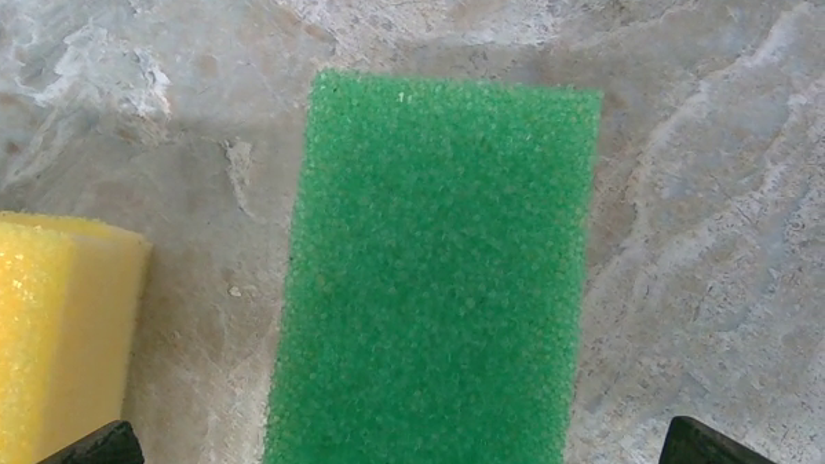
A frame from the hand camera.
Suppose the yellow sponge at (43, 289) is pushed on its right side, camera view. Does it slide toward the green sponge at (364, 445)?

no

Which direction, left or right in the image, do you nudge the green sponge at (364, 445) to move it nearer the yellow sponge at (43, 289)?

left

